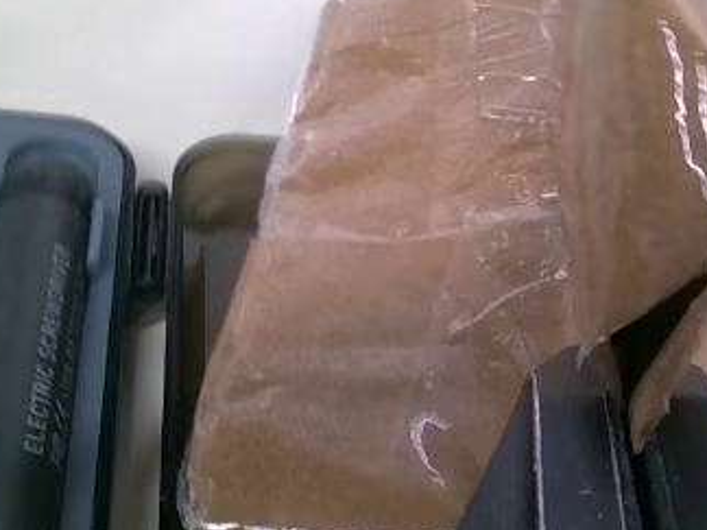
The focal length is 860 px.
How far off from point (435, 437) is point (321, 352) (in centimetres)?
2.0

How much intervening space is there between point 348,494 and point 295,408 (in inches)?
0.54

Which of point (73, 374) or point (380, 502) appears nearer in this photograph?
point (380, 502)

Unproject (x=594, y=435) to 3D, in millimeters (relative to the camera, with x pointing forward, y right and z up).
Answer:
(67, 19, -14)

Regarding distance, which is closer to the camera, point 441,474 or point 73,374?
point 441,474

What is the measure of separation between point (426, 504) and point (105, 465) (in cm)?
6.0

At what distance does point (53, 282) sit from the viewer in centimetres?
15.2

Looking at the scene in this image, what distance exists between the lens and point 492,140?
138 millimetres

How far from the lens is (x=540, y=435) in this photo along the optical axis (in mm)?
68

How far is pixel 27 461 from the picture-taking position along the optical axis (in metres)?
0.13

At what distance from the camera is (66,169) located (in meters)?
0.18

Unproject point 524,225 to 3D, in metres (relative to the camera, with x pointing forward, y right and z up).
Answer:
(0.122, 0.025, 0.006)

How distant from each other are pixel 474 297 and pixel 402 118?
0.146ft

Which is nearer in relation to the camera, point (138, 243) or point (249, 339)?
point (249, 339)

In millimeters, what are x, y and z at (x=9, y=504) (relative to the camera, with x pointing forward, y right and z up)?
(125, -47, -33)

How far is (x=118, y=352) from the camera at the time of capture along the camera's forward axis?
0.15 meters

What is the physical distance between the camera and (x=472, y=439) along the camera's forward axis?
10.3 centimetres

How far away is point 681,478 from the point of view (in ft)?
0.20

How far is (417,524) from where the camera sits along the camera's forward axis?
3.84 inches

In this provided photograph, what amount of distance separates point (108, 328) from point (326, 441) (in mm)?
61
